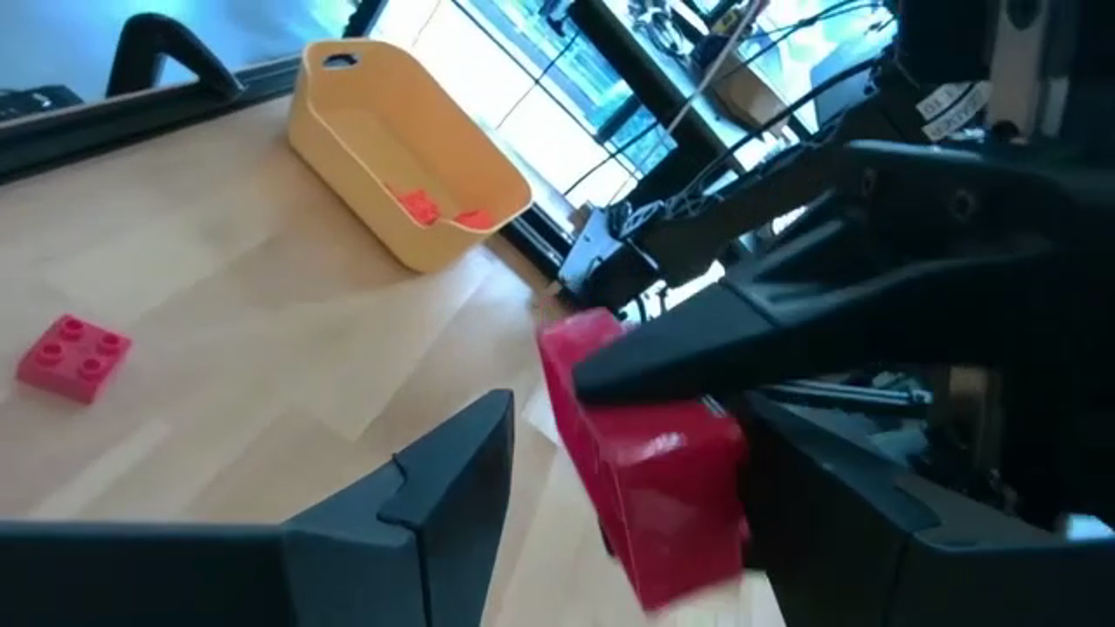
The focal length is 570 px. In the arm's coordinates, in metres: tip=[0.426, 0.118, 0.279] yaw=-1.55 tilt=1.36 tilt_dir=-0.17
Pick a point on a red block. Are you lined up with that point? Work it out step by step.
Red block: at (645, 462)
Going straight down, the gripper lands at: (614, 417)
Gap right in the picture ≈ -0.003 m
Gap up in the picture ≈ -0.017 m
Picture right, in the arm's axes = (cos(yaw), sin(yaw)) = (cos(-1.55), sin(-1.55)) = (0.021, -1.000)
Picture up, in the arm's axes = (-sin(yaw), cos(yaw)) = (1.000, 0.021)
Move = gap right × picture right + gap up × picture up = -0.003 × (0.021, -1.000) + (-0.017) × (1.000, 0.021) = (-0.017, 0.003) m
New position = tip + move = (0.426, 0.118) + (-0.017, 0.003) = (0.409, 0.121) m
Length of the move = √((-0.017)² + 0.003²) = 0.017 m
Lined up (within 0.02 m)? 0.017 < 0.02, so yes
